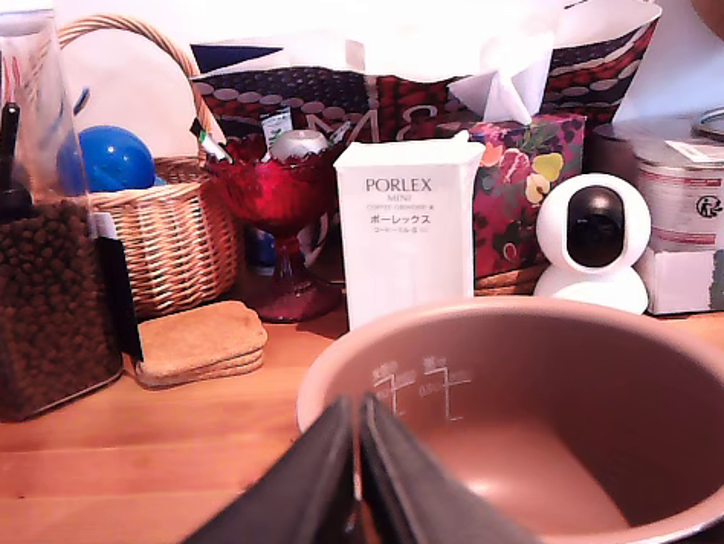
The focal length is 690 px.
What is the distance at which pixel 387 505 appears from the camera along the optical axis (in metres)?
0.094

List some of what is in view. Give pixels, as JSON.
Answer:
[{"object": "inner pot", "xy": [550, 427]}]

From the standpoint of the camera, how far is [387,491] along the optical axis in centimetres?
9.5

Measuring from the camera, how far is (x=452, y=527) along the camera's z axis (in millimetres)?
84

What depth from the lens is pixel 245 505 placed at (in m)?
0.090
